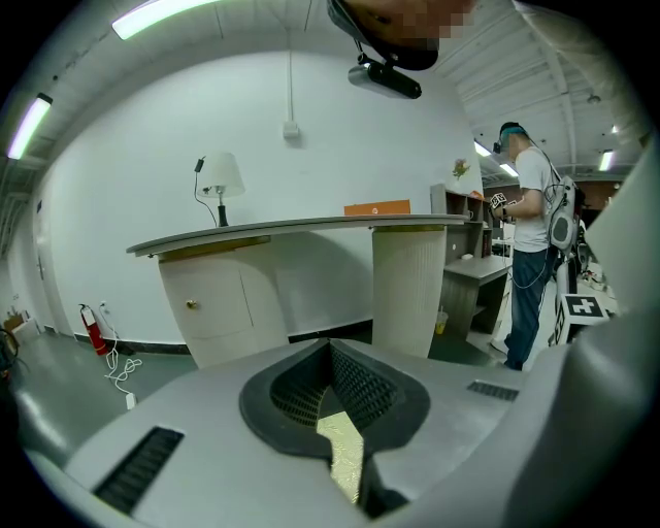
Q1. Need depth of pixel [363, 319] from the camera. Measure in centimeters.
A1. 106.5

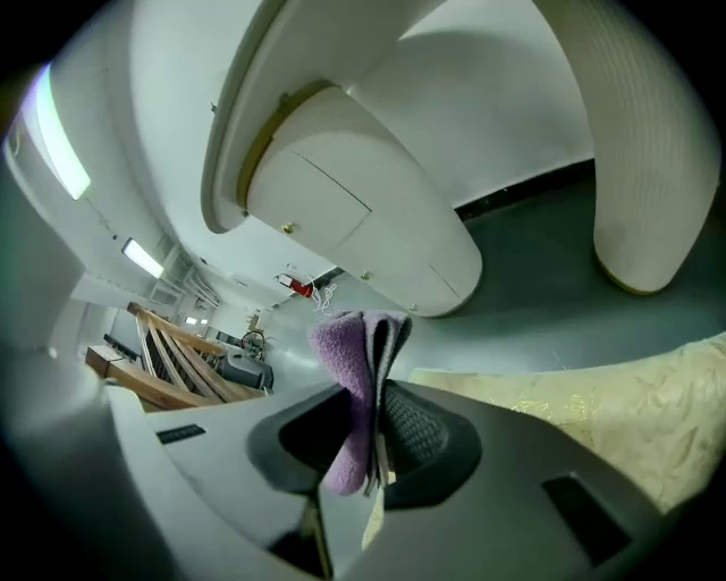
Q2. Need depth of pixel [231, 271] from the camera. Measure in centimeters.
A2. 249.3

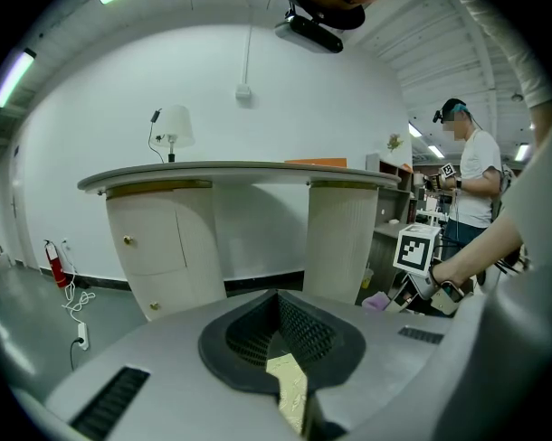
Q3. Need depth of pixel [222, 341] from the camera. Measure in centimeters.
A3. 4.3

